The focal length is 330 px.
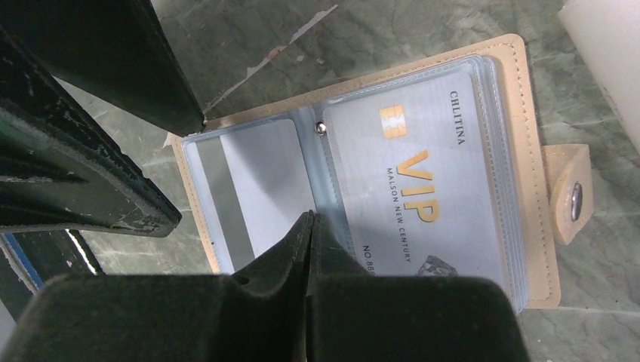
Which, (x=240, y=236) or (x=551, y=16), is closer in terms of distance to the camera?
(x=551, y=16)

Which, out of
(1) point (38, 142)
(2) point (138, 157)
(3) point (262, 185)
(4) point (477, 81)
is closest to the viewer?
(1) point (38, 142)

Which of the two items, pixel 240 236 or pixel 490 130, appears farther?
pixel 240 236

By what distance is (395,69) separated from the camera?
12.8 centimetres

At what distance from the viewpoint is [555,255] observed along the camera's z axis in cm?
12.6

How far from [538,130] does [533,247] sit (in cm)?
4.6

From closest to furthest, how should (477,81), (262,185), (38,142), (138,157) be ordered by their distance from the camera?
1. (38,142)
2. (477,81)
3. (262,185)
4. (138,157)

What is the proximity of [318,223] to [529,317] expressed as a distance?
9.6 centimetres

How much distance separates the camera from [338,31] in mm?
133

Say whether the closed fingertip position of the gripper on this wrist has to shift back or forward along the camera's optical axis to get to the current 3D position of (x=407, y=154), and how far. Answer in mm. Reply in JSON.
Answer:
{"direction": "back", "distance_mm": 30}

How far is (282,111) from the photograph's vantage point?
0.146 metres

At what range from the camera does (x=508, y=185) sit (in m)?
0.119

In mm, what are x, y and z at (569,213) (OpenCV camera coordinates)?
(90, 12, 120)

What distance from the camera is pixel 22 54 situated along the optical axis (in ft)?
0.213

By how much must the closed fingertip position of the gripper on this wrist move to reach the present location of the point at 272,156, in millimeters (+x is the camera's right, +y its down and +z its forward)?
(-18, -29, -3)

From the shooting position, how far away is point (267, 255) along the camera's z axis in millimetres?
94

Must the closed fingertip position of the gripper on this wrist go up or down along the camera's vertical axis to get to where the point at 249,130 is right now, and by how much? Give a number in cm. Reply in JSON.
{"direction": "up", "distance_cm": 4.1}

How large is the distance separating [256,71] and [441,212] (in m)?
0.100

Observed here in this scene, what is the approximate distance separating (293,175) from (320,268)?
68 millimetres

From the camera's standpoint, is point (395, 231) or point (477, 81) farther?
point (395, 231)

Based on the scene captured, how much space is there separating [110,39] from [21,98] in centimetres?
6.4

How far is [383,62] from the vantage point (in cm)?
13.0

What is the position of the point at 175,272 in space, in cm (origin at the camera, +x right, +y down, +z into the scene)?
(-9.1, 5.6, 19.6)

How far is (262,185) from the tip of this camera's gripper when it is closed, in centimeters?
2.9

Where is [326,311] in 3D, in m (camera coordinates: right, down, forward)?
(0.000, 0.013, 0.031)

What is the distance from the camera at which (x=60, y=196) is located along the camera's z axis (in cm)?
9.0

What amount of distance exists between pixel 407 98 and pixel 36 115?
10.1 cm
